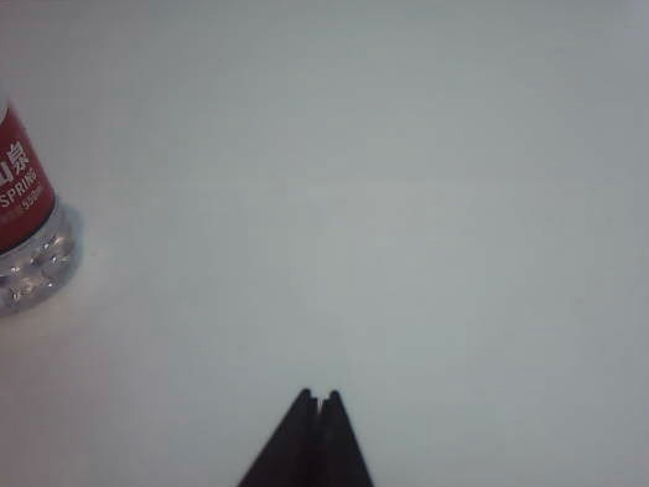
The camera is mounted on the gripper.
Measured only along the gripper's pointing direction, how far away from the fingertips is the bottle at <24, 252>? That'd be 0.137 m.
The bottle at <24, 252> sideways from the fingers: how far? Around 0.150 m left.
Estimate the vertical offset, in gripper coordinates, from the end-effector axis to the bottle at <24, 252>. Move the gripper 0.072 m down.
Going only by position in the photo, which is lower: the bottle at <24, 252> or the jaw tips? In the photo, the jaw tips appear lower than the bottle at <24, 252>.
